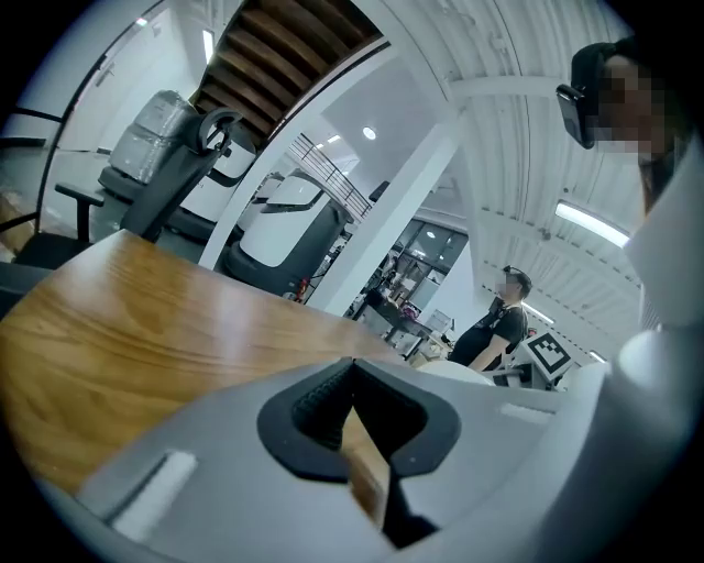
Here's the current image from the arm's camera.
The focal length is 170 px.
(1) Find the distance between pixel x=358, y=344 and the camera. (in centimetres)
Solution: roughly 54 centimetres
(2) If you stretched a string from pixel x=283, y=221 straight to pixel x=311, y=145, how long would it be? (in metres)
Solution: roughly 5.90 metres
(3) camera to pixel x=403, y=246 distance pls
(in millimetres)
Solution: roughly 6760 millimetres
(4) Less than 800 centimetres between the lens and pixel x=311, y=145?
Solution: yep
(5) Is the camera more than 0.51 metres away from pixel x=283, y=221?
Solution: yep
